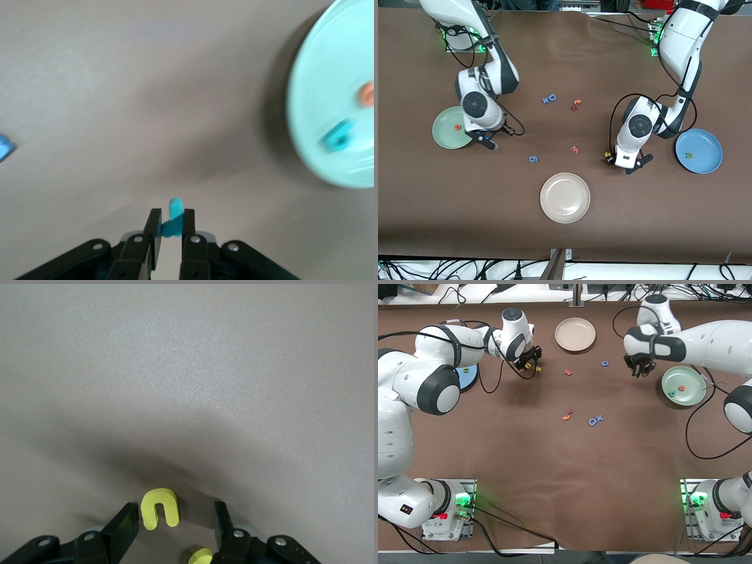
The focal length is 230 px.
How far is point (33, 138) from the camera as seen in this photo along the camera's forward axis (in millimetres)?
209

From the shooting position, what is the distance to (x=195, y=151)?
0.231 metres

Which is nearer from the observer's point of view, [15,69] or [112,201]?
[15,69]

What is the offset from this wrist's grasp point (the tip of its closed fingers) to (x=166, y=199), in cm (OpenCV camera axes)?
(-1.3, 0.3, 7.8)

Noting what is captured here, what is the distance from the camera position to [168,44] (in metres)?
0.202

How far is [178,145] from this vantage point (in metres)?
0.227

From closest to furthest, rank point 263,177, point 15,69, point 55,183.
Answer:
point 15,69
point 55,183
point 263,177

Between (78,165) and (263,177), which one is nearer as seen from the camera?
(78,165)

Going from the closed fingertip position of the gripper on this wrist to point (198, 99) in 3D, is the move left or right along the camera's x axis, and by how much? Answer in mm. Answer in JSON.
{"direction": "right", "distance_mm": 21}

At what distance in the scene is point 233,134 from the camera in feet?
0.757

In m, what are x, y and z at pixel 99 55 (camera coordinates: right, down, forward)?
(-0.078, -0.075, 0.197)

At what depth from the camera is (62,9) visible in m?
0.185

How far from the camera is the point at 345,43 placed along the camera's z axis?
21.4 cm

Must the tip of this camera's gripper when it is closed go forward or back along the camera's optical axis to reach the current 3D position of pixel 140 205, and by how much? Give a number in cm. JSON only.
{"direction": "forward", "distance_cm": 7.6}

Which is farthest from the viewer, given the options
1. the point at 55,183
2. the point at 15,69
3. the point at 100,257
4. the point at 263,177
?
the point at 263,177

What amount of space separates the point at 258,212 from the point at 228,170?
0.067 metres

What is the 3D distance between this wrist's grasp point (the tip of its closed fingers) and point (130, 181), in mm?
85

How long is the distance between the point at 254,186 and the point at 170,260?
12.9cm

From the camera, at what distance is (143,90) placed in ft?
0.687

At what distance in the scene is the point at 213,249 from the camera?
117 mm

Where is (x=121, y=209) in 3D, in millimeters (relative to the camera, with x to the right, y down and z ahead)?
(-70, 72, 238)

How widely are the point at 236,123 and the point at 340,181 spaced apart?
12.5 centimetres

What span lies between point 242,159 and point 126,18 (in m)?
0.173

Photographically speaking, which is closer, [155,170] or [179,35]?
[179,35]

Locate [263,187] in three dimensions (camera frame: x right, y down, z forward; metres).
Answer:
(0.083, 0.052, 0.251)

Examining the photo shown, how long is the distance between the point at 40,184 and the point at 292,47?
27.8cm

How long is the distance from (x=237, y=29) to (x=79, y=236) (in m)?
0.262
